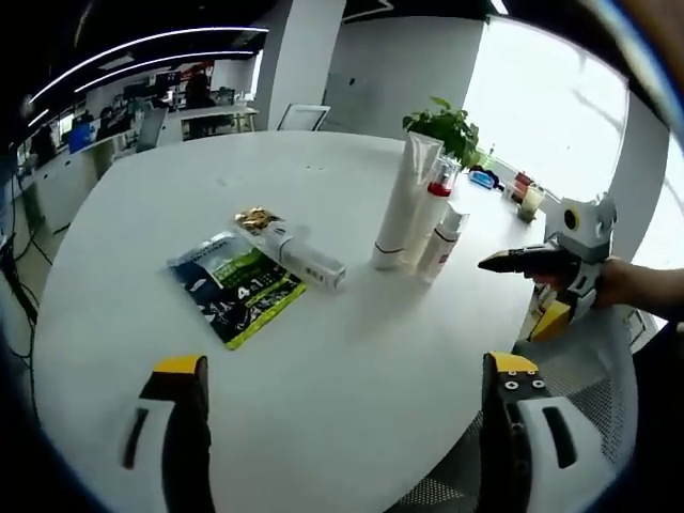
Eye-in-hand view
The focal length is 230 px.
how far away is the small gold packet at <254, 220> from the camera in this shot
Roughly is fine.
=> 35cm.
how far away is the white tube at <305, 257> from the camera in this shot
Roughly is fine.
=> 27cm.
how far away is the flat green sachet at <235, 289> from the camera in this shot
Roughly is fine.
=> 24cm.
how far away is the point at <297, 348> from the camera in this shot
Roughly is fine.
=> 20cm.
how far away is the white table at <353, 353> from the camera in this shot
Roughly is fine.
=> 21cm.
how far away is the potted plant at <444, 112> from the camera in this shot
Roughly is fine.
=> 80cm.
